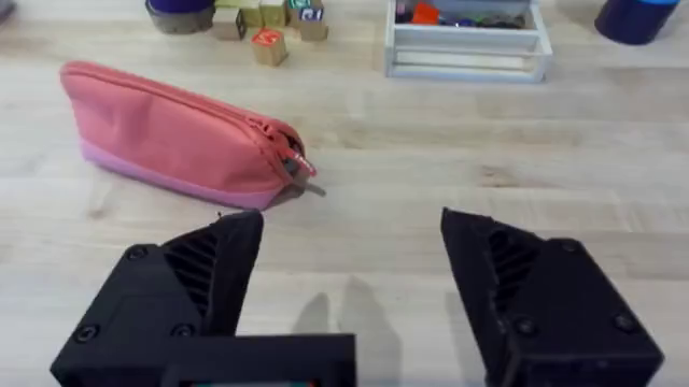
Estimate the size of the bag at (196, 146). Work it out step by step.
Real span ≈ 22.1 cm
Edge pixels: (72, 107), (305, 180)
Apparent span = √((305 − 72)² + (180 − 107)²) = 244 px
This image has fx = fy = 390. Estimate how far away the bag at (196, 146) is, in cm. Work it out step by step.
Depth = focal length × real span / apparent span = 390 × 22.1 / 244 = 35.3 cm
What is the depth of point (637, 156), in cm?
40.0
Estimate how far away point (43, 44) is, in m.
0.52
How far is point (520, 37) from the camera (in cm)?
45.3
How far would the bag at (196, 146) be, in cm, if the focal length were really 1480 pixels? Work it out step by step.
Depth = focal length × real span / apparent span = 1480 × 22.1 / 244 = 134.0 cm
